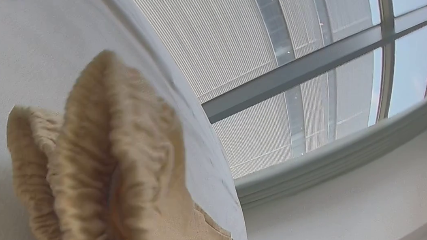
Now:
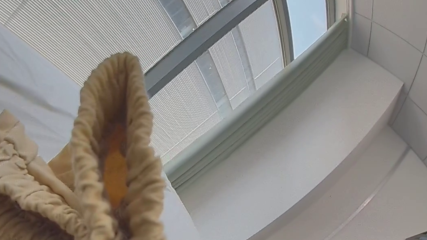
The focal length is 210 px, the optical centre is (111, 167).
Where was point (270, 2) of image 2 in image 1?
[378, 51]
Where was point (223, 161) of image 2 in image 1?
[289, 196]
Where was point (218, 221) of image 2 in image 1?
out of view
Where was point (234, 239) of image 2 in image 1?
out of view
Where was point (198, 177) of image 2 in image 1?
[260, 204]
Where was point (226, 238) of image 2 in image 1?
out of view
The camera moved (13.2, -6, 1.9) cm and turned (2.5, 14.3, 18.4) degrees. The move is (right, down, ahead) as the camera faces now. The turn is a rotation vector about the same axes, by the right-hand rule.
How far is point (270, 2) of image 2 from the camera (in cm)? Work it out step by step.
Same point in image 1: (378, 51)
Lens distortion: too large to triangulate
Depth ~ 110.2 cm
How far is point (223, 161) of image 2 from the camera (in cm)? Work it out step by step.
Same point in image 1: (289, 196)
Lens distortion: too large to triangulate
Depth ~ 191.5 cm
